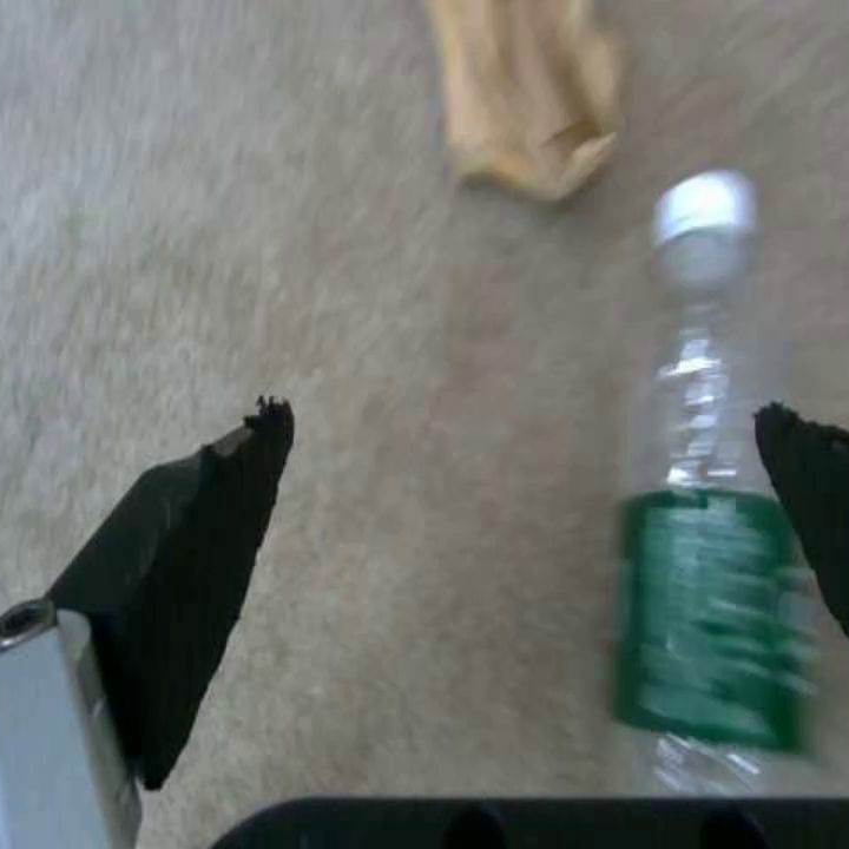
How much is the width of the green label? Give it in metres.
0.049m
